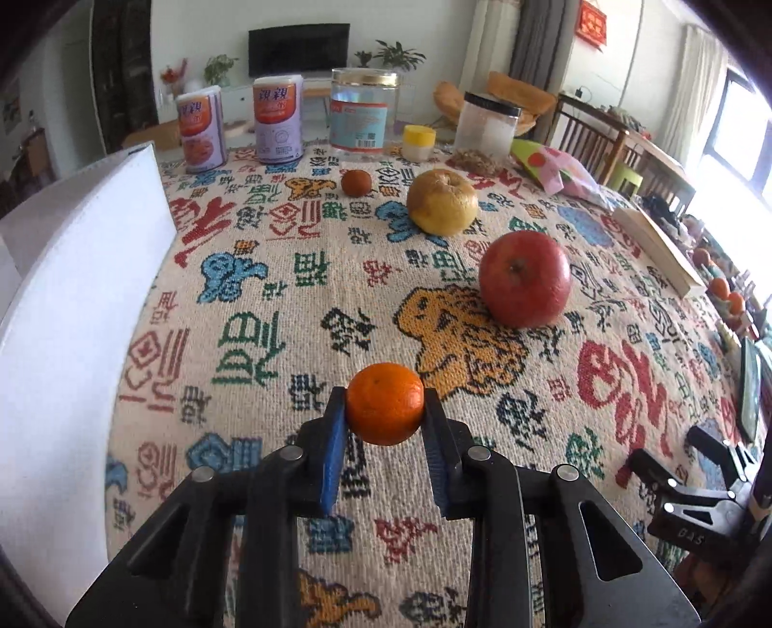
<question>Looking at this photo, is the patterned woven tablecloth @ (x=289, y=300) or the small round orange tangerine farther from where the picture was taken? Answer in JSON.</question>
<answer>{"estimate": "patterned woven tablecloth"}</answer>
<question>How much jaw opening does the small round orange tangerine require in inches? No need to be exact. Answer in JSON.</question>
<answer>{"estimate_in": 1}</answer>
